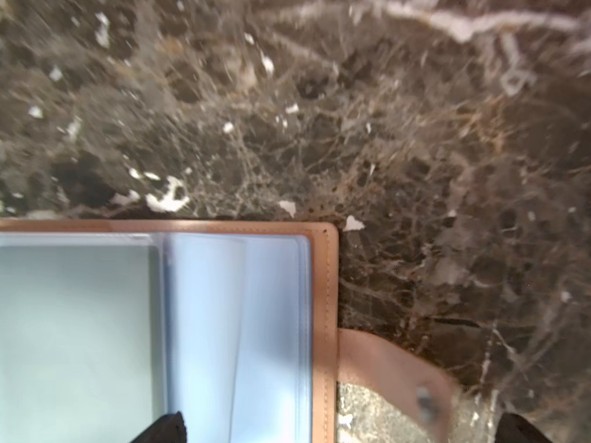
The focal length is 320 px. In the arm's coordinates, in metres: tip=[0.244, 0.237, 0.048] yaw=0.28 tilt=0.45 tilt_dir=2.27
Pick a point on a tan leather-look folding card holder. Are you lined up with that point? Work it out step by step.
Tan leather-look folding card holder: at (325, 301)
Spot straight below the gripper: (356, 374)
Error right in the picture ≈ -0.013 m
Error up in the picture ≈ 0.029 m
Picture right, in the arm's axes = (cos(yaw), sin(yaw)) = (cos(0.28), sin(0.28)) = (0.961, 0.276)
Picture up, in the arm's axes = (-sin(yaw), cos(yaw)) = (-0.276, 0.961)
Move = error right * picture right + error up * picture up = -0.013 * (0.961, 0.276) + 0.029 * (-0.276, 0.961) = (-0.020, 0.024) m
Target = tip + move = (0.244, 0.237) + (-0.020, 0.024) = (0.224, 0.261) m
Length of the move = sqrt((-0.020)^2 + 0.024^2) = 0.031 m
Lined up (within 0.02 m)? 0.031 >= 0.02, so no
